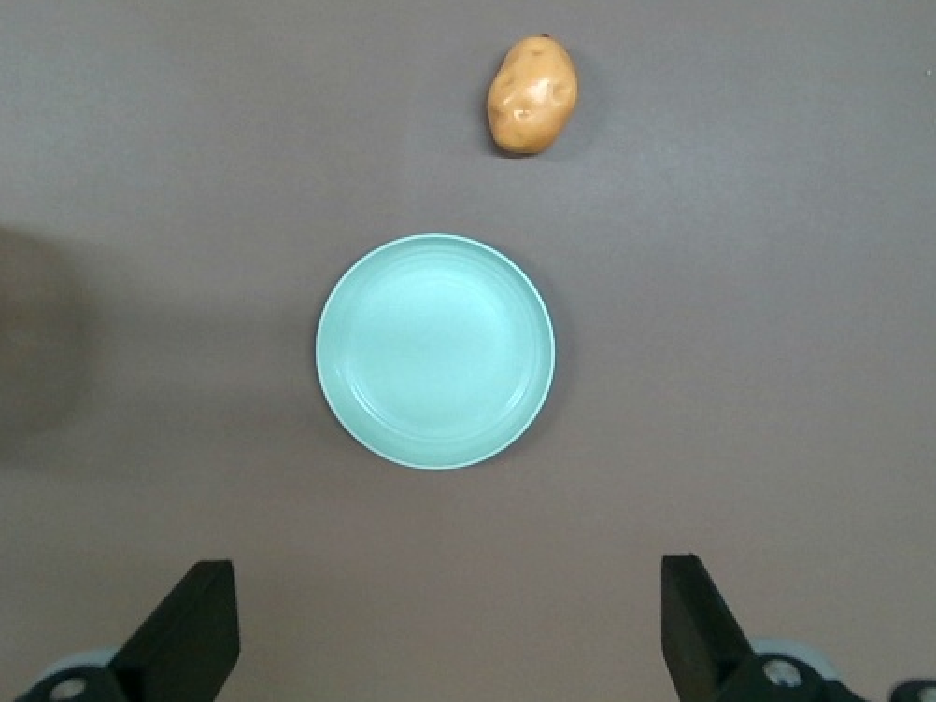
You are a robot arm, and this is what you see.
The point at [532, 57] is 5 cm above the table.
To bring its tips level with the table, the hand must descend 47 cm.
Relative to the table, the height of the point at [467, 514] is 0 cm.
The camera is 62 cm above the table.
